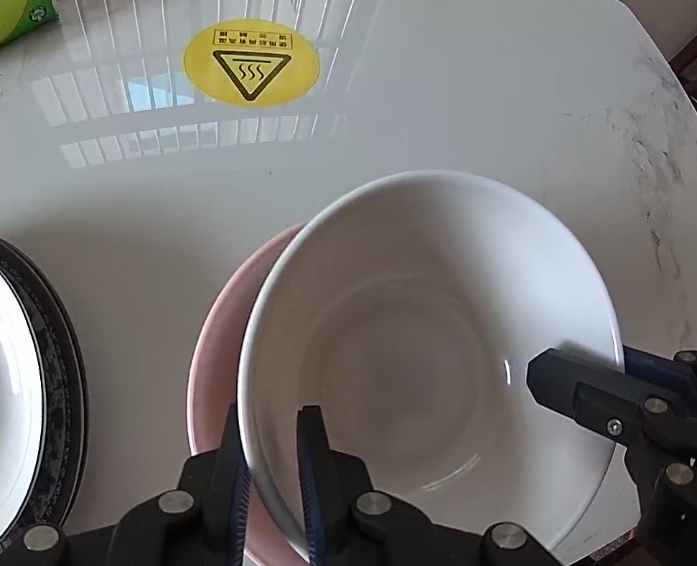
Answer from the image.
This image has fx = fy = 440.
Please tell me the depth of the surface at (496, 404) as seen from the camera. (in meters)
Depth: 0.160 meters.

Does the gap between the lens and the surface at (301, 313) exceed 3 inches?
Yes

